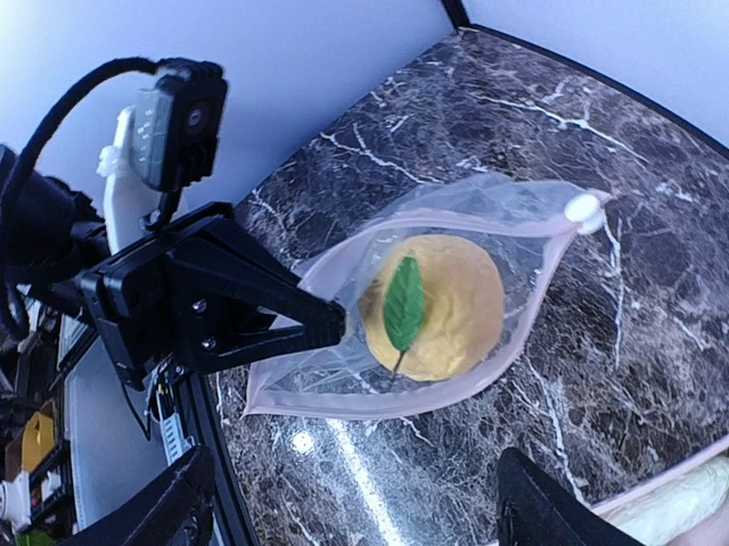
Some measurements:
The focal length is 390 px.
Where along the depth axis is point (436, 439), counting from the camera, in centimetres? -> 34.3 cm
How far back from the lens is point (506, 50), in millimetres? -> 531 mm
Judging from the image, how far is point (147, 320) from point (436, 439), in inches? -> 11.3 in
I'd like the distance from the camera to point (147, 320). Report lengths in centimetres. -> 15.6 cm
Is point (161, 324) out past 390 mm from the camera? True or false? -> False
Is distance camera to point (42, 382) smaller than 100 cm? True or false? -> False
